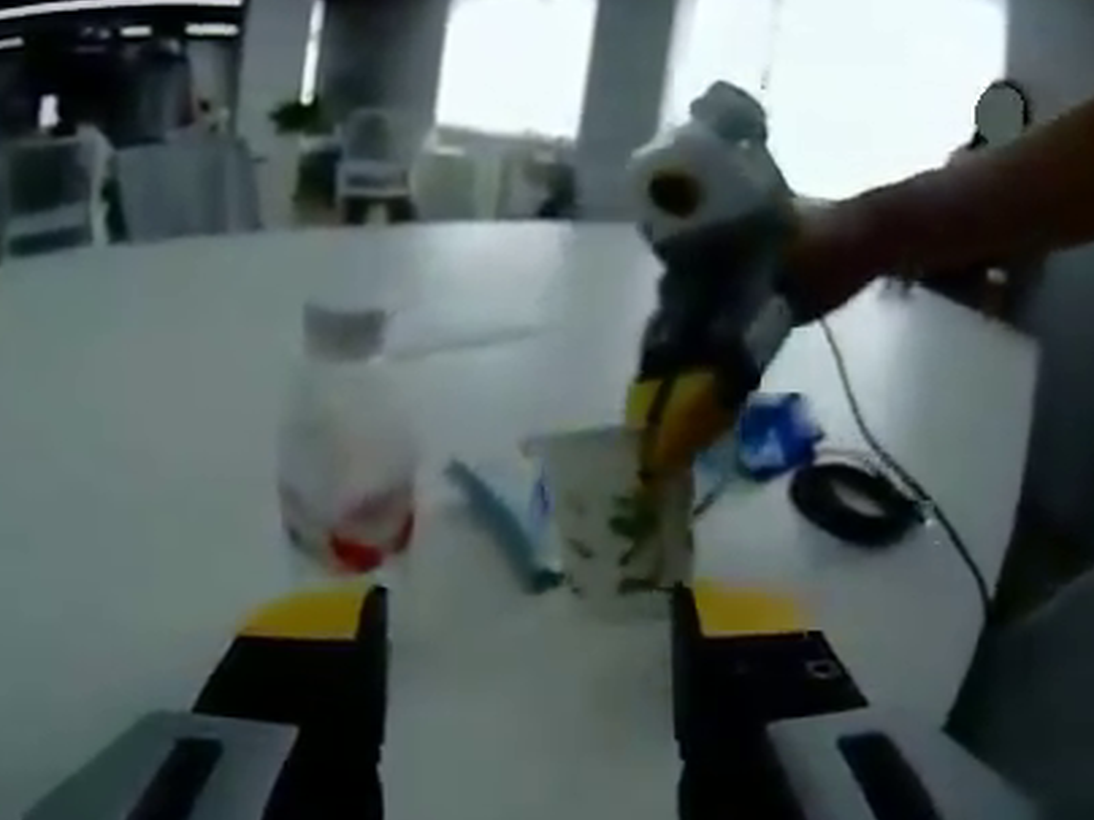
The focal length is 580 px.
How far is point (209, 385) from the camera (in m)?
0.473
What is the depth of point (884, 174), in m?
1.997
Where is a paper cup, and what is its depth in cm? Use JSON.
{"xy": [624, 531], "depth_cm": 21.5}
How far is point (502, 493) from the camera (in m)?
0.358
